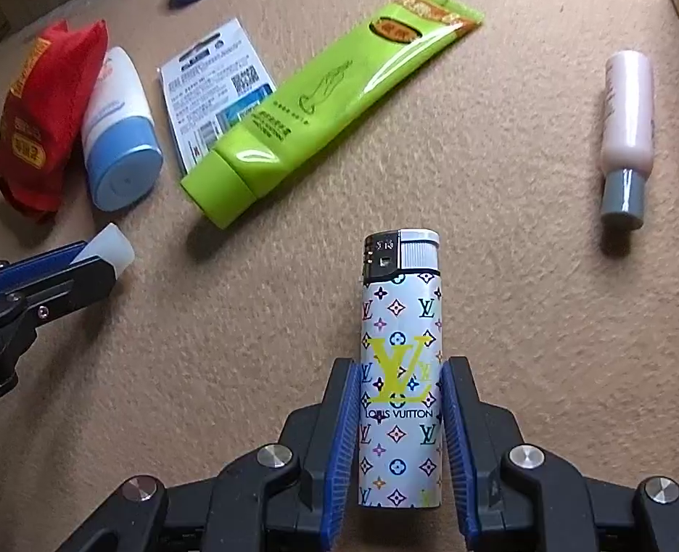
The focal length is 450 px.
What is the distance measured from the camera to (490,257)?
0.477 feet

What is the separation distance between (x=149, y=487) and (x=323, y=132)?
0.140 m

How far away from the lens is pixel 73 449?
179 millimetres

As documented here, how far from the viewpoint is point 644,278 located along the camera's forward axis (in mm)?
124

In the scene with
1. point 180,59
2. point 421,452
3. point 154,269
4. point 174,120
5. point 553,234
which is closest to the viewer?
point 421,452

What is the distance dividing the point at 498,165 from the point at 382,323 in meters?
0.078

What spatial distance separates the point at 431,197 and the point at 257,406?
0.324 ft

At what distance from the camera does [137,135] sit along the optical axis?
19.3 centimetres

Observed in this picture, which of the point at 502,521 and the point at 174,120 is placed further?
the point at 174,120

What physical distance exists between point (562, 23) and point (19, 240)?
34.4cm

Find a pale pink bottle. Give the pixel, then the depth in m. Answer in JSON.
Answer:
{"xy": [627, 129], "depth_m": 0.124}

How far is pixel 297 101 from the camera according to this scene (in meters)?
0.179

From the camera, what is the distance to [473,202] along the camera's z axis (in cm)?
15.4

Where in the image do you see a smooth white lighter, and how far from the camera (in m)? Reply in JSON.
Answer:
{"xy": [400, 369], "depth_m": 0.119}

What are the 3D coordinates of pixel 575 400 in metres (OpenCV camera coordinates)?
(0.072, 0.040, 0.122)

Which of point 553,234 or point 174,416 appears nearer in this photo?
point 553,234

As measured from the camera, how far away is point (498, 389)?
0.131 metres

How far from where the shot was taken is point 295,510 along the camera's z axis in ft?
0.241

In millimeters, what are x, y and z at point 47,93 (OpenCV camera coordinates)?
(-159, -92, 188)
